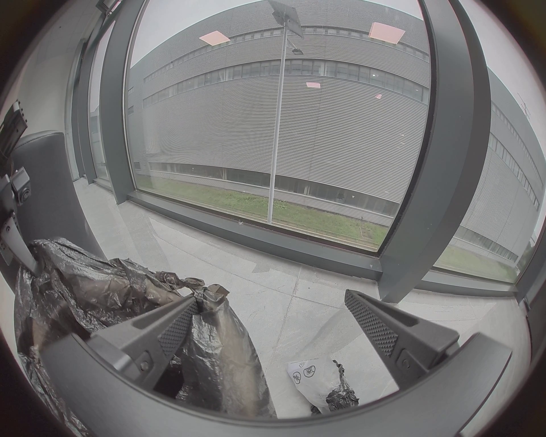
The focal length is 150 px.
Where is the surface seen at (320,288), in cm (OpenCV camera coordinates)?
(13.3, 19.4, 38.1)

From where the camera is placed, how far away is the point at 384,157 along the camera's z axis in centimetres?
31.8

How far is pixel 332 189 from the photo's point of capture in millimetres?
410

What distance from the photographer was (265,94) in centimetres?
34.1

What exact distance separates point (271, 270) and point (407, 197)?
45.4cm

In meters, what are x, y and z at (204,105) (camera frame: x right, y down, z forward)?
(-0.238, -0.396, 0.405)

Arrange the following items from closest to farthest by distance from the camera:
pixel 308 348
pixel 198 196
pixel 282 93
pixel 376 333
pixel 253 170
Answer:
pixel 376 333 → pixel 308 348 → pixel 282 93 → pixel 253 170 → pixel 198 196

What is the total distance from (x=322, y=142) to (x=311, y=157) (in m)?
0.052

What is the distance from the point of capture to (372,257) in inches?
16.89

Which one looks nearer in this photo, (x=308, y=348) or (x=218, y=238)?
(x=308, y=348)

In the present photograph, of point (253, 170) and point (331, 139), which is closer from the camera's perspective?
point (331, 139)

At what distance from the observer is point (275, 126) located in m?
0.379

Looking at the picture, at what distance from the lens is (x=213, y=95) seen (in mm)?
379

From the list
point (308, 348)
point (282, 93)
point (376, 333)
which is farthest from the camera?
point (282, 93)

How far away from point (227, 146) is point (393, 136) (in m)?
0.495

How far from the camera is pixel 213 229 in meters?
0.533

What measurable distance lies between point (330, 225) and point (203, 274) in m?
0.420

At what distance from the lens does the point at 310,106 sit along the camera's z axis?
324 millimetres

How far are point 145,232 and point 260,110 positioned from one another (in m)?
0.655

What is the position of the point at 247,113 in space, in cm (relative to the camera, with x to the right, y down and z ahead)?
(-7.6, -31.7, 38.4)

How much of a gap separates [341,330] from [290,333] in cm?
12.3

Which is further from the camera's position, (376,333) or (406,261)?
(406,261)

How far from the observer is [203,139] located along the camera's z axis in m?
0.470
